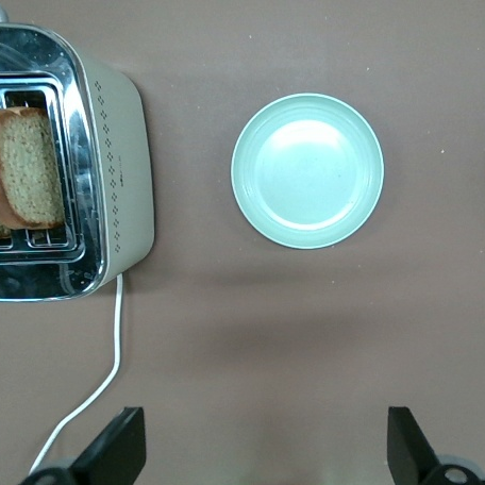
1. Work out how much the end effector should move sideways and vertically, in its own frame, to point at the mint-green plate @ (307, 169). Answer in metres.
It's 0.029 metres right and 0.149 metres up.
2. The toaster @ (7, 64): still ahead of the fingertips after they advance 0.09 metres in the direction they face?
yes
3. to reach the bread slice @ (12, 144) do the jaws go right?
no
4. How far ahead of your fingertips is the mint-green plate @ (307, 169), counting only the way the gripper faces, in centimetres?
40.6 centimetres forward.
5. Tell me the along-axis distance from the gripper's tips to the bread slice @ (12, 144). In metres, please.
Looks like 0.194 metres.
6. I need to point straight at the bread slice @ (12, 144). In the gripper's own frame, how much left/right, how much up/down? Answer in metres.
You'd move 0.228 metres left and 0.144 metres up.
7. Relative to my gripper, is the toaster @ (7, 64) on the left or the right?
left
